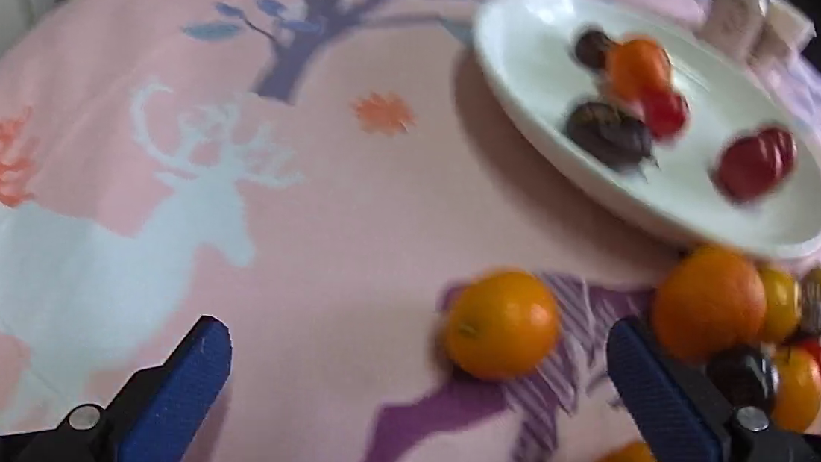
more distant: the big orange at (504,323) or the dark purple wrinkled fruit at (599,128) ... The dark purple wrinkled fruit
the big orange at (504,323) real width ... 0.036 metres
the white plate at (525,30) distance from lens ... 0.288 metres
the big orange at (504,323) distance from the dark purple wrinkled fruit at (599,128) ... 0.121 metres
